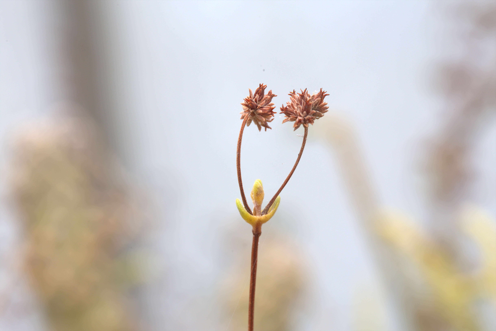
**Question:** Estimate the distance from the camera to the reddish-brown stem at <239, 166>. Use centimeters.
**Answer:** Roughly 9.5 cm.

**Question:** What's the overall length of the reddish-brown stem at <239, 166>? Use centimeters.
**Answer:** Roughly 1.8 cm.

